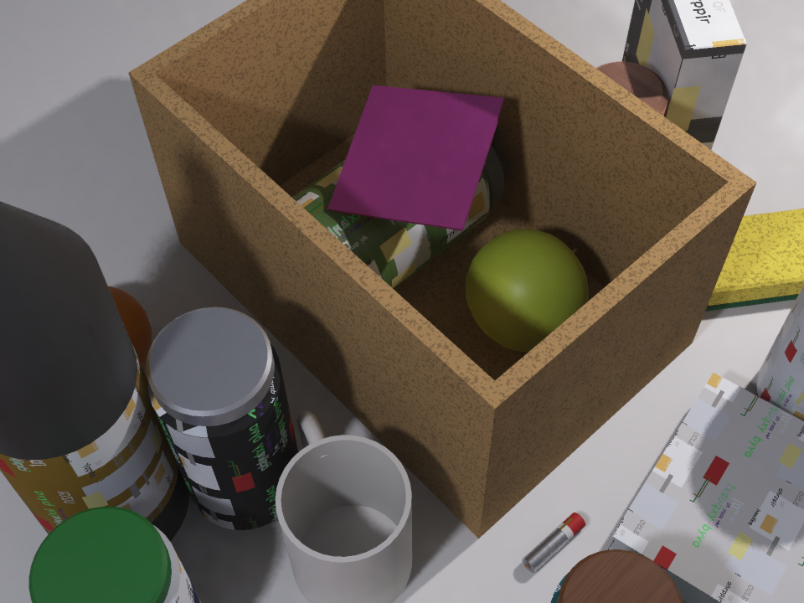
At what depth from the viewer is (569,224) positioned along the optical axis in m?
0.76

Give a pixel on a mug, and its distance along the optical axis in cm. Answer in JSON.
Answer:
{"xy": [345, 517], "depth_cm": 68.5}

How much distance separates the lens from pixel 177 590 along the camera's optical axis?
55.5cm

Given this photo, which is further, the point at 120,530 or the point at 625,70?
the point at 625,70

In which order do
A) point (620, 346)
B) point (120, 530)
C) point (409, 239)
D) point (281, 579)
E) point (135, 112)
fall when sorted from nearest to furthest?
point (120, 530), point (620, 346), point (281, 579), point (409, 239), point (135, 112)

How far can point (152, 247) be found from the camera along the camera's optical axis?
2.625ft

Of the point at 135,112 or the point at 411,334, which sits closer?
the point at 411,334

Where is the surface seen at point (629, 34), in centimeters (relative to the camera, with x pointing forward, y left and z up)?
(77.8, -15.6, 18.3)

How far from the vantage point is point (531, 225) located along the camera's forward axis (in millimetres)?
800

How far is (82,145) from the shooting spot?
85.2 cm

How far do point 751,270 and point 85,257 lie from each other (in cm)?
44.8

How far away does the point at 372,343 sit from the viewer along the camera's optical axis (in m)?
0.62

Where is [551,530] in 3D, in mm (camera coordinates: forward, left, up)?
(683, -90, -138)

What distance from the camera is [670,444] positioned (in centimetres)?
67.9

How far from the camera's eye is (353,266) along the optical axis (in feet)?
1.91

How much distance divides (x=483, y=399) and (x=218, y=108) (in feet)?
0.95

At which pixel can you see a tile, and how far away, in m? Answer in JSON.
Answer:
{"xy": [417, 157], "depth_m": 0.693}

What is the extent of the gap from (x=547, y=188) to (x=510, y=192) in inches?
1.77

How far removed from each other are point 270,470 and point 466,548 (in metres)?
0.13
